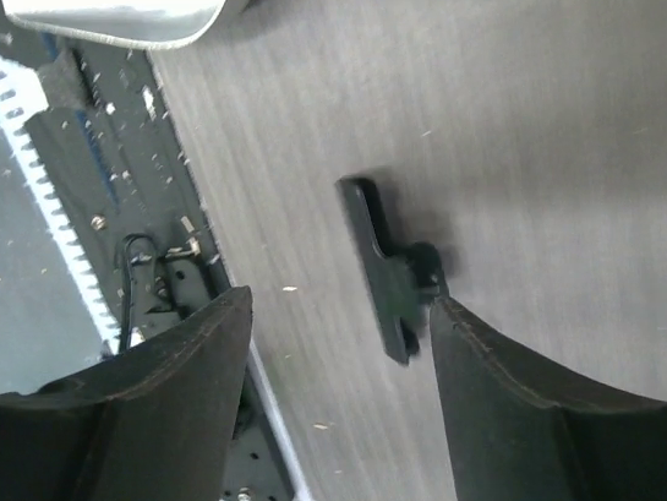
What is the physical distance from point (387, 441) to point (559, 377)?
240mm

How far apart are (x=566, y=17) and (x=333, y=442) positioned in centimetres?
27.2

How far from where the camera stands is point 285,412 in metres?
0.323

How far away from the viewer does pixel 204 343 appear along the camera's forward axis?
101mm

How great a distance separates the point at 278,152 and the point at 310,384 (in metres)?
0.147

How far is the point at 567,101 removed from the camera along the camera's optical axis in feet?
0.621

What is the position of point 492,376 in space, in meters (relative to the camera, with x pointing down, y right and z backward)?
(0.022, 0.028, -0.082)

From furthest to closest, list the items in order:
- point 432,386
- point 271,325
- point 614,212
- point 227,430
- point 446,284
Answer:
point 271,325 > point 432,386 > point 446,284 > point 614,212 > point 227,430

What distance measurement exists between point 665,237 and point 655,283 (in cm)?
2.2

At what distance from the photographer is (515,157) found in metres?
0.205

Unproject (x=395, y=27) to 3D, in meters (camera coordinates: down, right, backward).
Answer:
(-0.095, 0.027, -0.202)

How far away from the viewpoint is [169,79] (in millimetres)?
252

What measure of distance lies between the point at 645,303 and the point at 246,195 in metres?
0.203

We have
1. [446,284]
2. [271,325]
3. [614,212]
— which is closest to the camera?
[614,212]

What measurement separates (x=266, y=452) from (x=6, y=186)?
0.831ft

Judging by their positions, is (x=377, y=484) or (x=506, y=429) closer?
(x=506, y=429)

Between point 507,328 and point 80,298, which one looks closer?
point 507,328

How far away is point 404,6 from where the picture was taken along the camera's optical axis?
0.197 metres

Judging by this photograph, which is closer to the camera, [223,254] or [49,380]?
[223,254]

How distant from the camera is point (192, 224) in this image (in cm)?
28.5

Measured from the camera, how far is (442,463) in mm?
292

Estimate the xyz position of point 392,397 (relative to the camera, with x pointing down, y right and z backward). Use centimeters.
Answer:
(8.7, 3.5, -28.4)

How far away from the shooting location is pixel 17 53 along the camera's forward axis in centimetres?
27.7
